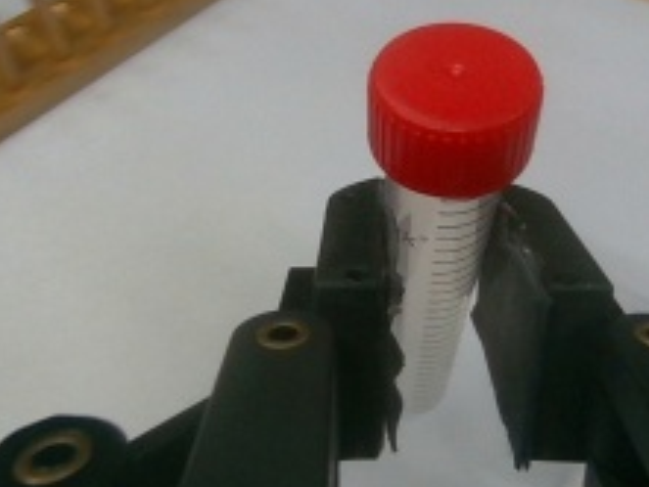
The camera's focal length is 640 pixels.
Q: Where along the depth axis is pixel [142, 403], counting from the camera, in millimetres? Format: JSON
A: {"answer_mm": 249}
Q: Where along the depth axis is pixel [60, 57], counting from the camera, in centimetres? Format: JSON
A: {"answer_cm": 34.9}
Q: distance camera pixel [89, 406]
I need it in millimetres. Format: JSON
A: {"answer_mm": 249}
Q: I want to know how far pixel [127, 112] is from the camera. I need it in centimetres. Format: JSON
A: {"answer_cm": 34.8}
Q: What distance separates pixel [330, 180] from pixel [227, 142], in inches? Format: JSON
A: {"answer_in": 2.4}
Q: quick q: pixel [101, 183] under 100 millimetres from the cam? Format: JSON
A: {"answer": false}
